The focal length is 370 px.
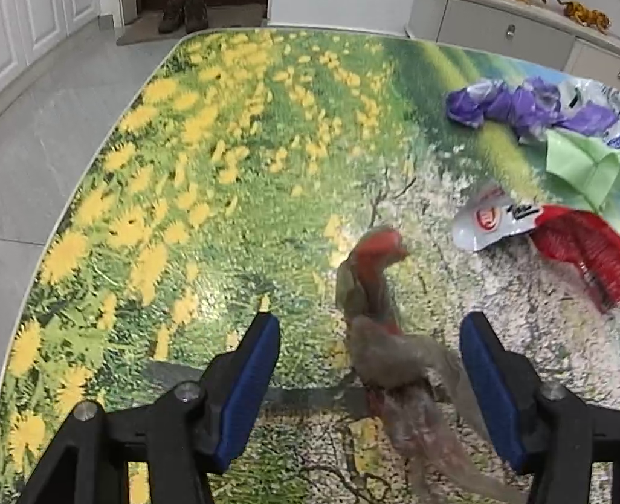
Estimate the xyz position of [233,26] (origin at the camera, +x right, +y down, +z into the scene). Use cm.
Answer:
(-42.7, -110.6, 159.4)

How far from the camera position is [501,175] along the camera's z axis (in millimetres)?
227

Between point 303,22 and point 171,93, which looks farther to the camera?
point 303,22

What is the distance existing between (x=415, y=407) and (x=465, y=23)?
4.492 ft

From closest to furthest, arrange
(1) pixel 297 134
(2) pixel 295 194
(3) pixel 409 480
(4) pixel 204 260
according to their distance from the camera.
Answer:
(3) pixel 409 480 < (4) pixel 204 260 < (2) pixel 295 194 < (1) pixel 297 134

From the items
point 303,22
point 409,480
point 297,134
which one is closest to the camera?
point 409,480

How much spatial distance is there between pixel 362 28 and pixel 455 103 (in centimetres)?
143.8

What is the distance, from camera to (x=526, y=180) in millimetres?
225

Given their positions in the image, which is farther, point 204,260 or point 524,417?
point 204,260

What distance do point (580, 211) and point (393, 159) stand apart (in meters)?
0.122

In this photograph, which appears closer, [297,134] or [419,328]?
[419,328]

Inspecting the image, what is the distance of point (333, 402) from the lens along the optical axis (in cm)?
13.8

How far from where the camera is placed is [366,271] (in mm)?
122

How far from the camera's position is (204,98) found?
272 millimetres

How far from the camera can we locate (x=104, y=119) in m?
1.094

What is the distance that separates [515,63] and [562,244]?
0.327m

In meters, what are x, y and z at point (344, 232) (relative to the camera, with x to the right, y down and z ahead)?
(0.018, -0.010, 0.192)

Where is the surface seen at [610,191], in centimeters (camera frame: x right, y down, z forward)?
(24.1, -4.5, 22.5)

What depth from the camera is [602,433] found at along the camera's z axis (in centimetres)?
5.7

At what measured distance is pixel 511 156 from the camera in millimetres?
242

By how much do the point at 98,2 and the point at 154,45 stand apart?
0.732 meters

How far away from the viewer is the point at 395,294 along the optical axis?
169 millimetres

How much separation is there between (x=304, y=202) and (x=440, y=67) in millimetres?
246
